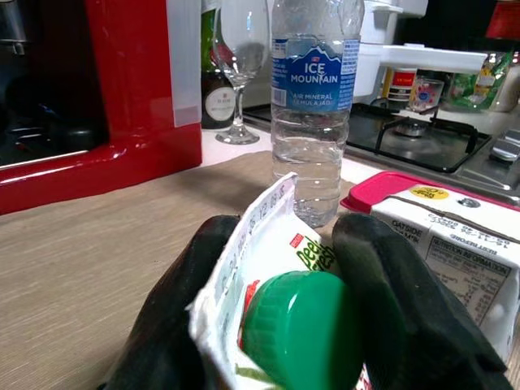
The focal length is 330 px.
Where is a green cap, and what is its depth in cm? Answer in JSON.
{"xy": [301, 332], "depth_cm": 6.6}
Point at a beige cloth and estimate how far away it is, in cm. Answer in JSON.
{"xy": [82, 260], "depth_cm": 22.6}
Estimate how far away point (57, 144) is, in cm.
30.9
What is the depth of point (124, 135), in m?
0.314
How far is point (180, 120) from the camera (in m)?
0.353
